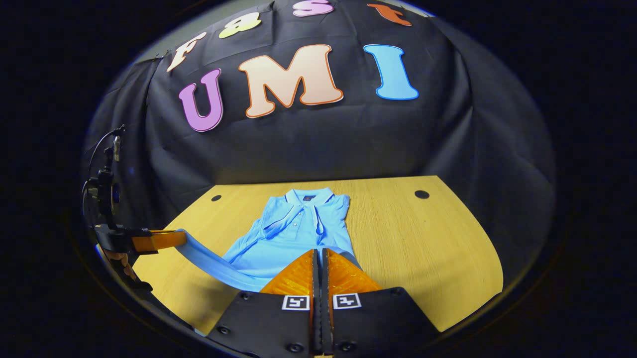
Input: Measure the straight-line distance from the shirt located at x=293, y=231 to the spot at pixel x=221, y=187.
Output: Approximately 21.2in
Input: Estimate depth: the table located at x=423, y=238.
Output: Approximately 11.8in
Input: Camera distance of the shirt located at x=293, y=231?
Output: Approximately 15.5in
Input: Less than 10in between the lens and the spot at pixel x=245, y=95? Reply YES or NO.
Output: NO
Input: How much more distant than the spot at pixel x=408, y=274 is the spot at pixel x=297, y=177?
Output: Approximately 16.4in
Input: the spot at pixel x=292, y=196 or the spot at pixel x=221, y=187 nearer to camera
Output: The spot at pixel x=292, y=196
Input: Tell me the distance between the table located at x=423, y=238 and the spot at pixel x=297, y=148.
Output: Approximately 20.6in
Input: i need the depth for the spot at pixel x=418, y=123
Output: Approximately 18.7in
